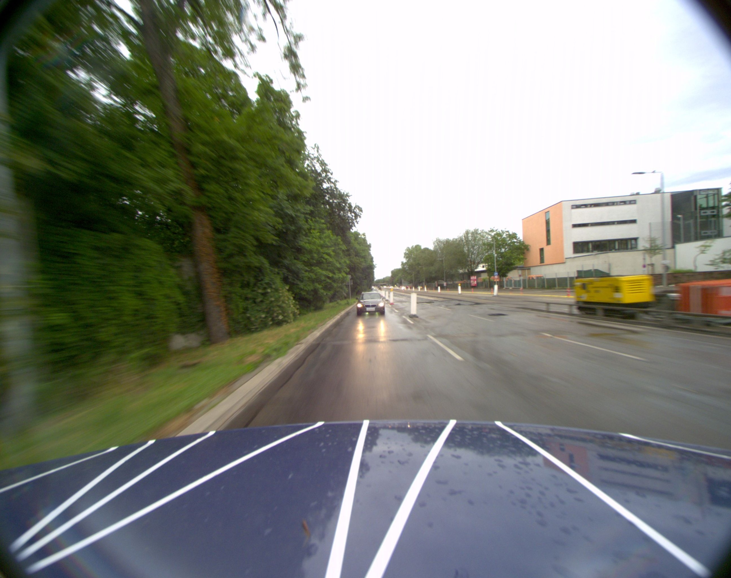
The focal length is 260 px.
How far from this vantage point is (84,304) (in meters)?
6.31

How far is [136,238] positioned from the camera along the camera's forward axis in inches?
352

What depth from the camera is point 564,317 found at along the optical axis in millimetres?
11294

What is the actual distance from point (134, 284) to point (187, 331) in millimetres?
3897

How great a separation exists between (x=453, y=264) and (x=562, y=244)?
1380 inches

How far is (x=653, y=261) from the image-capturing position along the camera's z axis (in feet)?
111

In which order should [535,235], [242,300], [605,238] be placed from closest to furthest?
[242,300] → [605,238] → [535,235]

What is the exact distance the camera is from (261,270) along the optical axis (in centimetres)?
1384

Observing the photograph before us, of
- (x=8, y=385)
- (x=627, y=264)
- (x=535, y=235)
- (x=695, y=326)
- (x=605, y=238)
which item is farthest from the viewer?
(x=535, y=235)

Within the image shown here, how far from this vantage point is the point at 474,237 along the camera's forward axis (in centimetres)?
6782

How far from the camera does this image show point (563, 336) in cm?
763

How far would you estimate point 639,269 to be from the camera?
3405 cm

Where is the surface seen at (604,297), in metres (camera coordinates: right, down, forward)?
(9.42, 0.22, 10.18)

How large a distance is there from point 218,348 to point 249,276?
11.7 ft

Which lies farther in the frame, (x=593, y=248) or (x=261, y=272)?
(x=593, y=248)

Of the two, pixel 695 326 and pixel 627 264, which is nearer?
pixel 695 326

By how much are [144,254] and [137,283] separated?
3.43 ft

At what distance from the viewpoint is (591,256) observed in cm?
3716

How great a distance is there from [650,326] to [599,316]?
1.55 meters

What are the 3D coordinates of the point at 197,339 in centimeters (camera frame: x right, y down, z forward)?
(-734, 204, 1113)

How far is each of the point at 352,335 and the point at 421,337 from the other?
2.70 metres

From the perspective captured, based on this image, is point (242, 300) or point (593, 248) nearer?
point (242, 300)

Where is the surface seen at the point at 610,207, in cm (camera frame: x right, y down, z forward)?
(3934, -1365, 4142)
